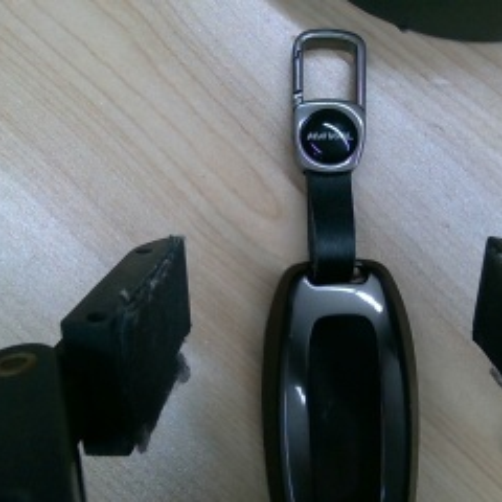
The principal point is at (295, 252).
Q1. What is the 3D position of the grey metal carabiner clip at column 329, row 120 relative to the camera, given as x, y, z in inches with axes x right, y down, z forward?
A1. (0.4, -1.4, 4.9)

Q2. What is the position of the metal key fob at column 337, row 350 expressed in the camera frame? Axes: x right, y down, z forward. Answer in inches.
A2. (0.4, 1.0, 4.5)

